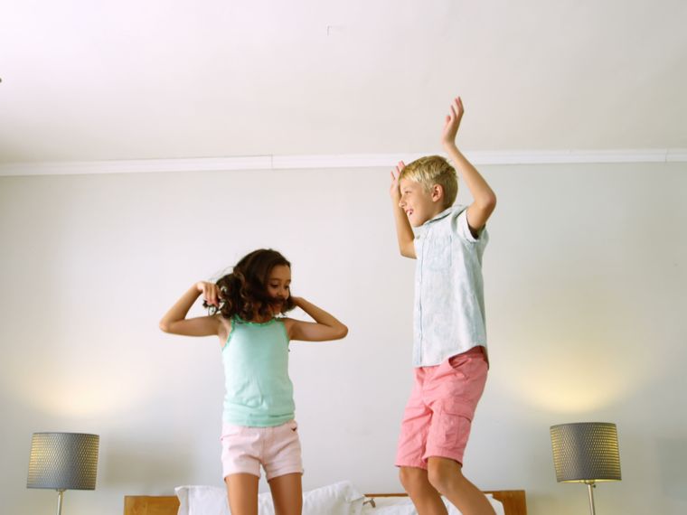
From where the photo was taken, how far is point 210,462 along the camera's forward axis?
3.46m

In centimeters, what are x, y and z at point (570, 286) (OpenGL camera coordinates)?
(109, -14, -374)

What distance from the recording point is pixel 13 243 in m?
3.83

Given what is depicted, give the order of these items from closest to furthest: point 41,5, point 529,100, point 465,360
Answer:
point 465,360 < point 41,5 < point 529,100

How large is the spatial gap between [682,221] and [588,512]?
1.49 meters

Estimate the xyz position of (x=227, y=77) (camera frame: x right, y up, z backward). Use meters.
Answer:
(-0.47, 0.73, -3.16)

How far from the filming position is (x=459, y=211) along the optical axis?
6.95ft

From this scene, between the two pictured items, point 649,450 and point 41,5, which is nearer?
point 41,5

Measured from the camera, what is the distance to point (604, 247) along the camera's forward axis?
3796 mm

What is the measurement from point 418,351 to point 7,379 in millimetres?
2379

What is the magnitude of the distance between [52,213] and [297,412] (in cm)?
159

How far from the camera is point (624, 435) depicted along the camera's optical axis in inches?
139

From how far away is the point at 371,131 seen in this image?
11.9 feet

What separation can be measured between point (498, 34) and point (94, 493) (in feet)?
8.38

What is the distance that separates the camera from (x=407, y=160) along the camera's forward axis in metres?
3.88

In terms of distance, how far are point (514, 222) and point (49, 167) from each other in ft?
7.71

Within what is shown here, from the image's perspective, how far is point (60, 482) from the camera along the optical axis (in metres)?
3.08

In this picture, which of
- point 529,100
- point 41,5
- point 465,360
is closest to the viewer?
point 465,360

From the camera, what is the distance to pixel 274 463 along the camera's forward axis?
2155 mm

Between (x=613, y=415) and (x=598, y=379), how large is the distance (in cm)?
17

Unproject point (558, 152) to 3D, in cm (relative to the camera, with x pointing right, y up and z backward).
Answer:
(107, 52, -389)

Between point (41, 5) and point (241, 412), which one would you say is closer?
point (241, 412)
